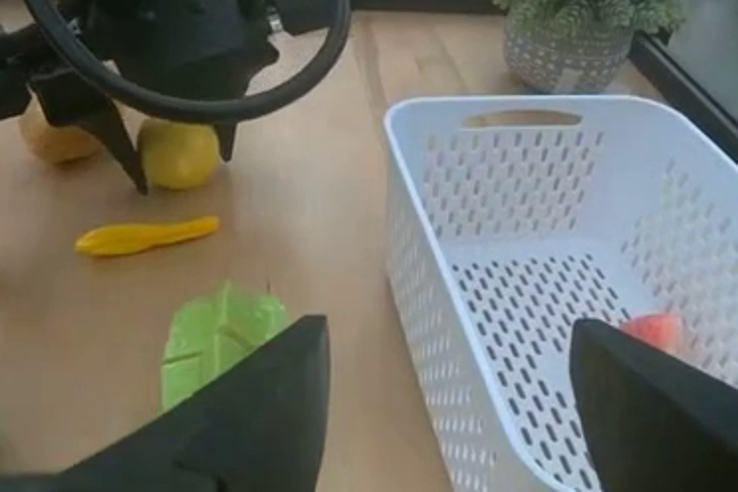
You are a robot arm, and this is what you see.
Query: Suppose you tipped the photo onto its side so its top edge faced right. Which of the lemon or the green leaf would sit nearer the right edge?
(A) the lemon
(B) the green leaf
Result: (A) the lemon
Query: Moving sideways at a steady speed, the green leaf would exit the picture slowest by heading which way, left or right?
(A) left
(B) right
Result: (B) right
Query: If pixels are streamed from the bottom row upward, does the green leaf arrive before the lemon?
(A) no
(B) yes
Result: (B) yes
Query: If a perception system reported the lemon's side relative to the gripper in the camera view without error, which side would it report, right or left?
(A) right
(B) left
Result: (B) left
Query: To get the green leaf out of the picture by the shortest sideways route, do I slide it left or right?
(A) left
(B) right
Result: (A) left
